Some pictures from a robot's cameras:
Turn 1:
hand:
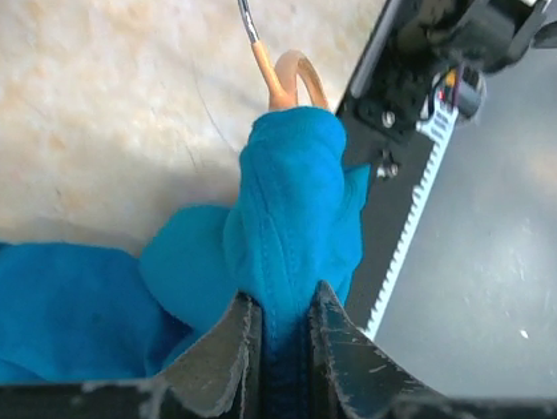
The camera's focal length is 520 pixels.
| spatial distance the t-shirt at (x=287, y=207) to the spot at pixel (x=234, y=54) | 38.5 centimeters |
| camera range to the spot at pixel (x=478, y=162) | 59.2 centimeters |
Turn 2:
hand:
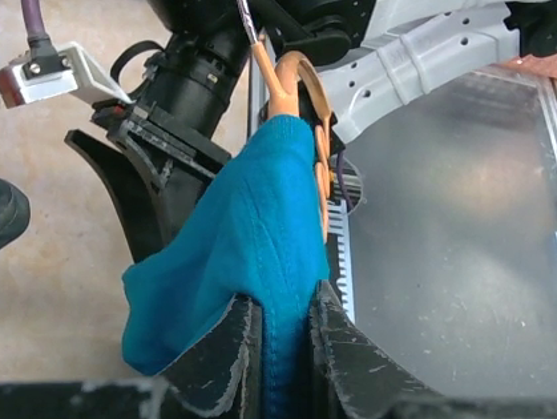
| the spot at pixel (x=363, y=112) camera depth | 51.7 centimeters |
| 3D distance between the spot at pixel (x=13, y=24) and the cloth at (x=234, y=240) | 64.0 centimeters |
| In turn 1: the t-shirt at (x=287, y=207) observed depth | 14.4 centimeters |
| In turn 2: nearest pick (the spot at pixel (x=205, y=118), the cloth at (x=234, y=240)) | the cloth at (x=234, y=240) |
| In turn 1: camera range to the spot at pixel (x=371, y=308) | 51.8 centimeters |
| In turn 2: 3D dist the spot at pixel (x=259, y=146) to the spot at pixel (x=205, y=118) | 20.5 centimeters |
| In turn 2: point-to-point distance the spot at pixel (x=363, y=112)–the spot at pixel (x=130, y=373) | 34.7 centimeters |
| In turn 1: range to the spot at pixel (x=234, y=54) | 49.8 centimeters |
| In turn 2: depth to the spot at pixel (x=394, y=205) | 69.7 centimeters |
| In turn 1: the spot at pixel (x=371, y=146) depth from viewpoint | 53.6 centimeters |
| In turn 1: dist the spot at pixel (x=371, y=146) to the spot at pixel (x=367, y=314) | 17.1 centimeters |
